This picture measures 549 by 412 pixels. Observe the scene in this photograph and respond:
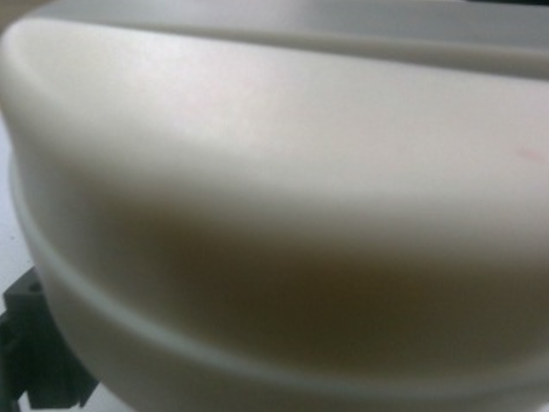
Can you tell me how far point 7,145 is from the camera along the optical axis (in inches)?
8.73

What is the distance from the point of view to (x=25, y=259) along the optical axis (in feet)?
0.518

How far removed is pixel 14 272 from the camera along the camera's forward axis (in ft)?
0.502

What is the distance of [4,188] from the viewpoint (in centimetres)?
19.1
